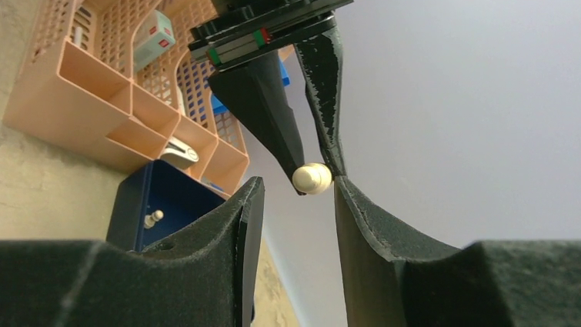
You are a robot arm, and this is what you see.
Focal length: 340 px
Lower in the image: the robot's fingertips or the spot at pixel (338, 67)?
the robot's fingertips

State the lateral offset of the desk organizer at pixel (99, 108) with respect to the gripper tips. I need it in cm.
left by 21.7

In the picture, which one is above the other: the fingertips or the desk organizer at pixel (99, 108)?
the desk organizer at pixel (99, 108)

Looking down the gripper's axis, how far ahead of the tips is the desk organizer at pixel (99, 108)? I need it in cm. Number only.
17.6

